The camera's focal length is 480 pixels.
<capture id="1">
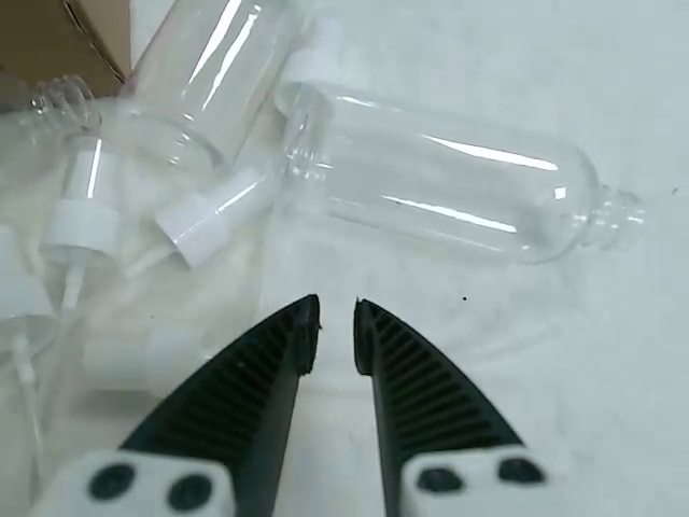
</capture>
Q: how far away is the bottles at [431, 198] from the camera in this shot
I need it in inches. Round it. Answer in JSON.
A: {"result_in": 8}
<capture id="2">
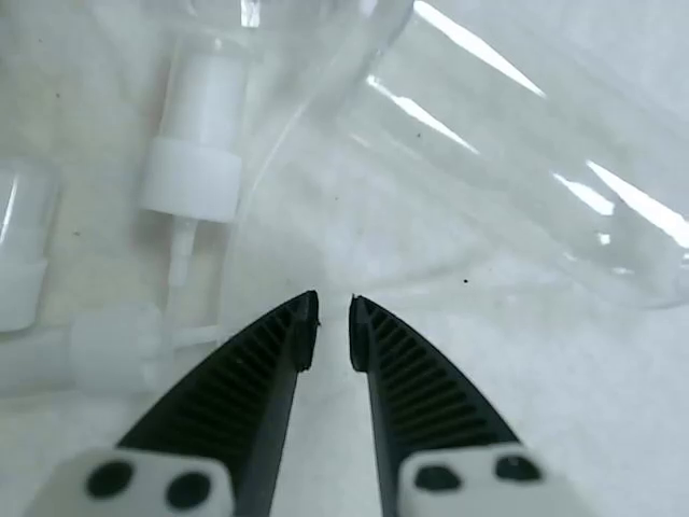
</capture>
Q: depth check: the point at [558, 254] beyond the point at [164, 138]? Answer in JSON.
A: {"result": true}
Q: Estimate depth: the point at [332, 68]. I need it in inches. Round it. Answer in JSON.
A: {"result_in": 6}
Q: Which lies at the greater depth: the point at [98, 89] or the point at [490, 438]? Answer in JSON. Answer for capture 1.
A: {"result": "point at [98, 89]"}
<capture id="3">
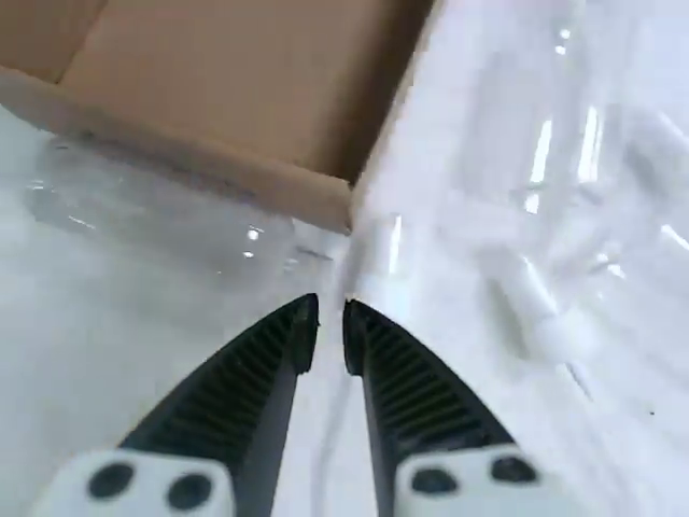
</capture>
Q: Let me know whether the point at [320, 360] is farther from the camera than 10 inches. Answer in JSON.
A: {"result": false}
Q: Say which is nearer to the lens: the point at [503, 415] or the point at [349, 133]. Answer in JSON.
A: {"result": "point at [503, 415]"}
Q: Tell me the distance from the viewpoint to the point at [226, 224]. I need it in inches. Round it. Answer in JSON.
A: {"result_in": 9}
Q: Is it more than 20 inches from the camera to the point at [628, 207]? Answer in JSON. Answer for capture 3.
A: {"result": false}
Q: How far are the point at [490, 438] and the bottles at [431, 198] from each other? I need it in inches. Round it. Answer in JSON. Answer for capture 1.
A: {"result_in": 5}
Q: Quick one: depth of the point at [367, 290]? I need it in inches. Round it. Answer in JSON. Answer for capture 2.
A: {"result_in": 6}
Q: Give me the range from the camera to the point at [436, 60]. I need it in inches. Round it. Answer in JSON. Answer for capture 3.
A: {"result_in": 10}
